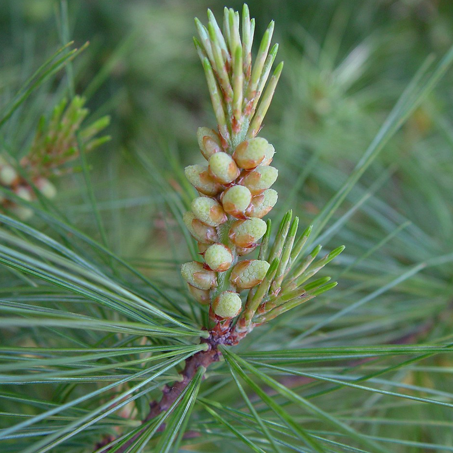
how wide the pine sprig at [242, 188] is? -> around 3 centimetres
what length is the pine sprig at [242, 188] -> around 6 centimetres
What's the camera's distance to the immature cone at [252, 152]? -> around 13 centimetres
